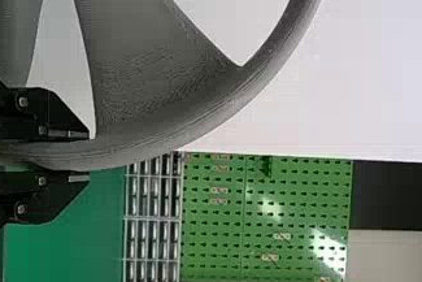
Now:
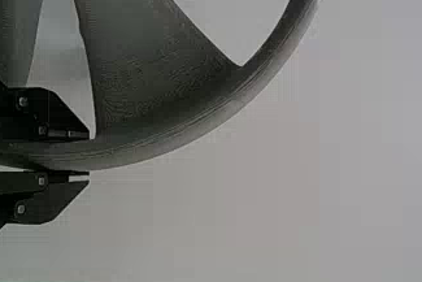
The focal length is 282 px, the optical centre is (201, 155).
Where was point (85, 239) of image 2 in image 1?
hidden
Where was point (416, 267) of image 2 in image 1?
out of view
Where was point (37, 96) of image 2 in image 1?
on the gripper
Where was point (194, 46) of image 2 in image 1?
moved
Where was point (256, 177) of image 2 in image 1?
hidden
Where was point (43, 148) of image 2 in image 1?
on the gripper
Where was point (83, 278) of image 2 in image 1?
hidden
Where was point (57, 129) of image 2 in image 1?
on the gripper
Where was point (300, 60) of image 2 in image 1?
out of view
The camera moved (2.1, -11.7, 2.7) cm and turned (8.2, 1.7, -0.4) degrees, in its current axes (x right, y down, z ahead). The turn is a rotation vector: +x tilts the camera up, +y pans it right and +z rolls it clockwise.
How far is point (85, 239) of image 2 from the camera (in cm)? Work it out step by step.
Match in image 1: hidden, so can't triangulate
Estimated depth ≈ 34.0 cm
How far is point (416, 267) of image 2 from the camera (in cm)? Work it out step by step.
Match in image 1: out of view, so can't triangulate
Estimated depth ≈ 36.2 cm
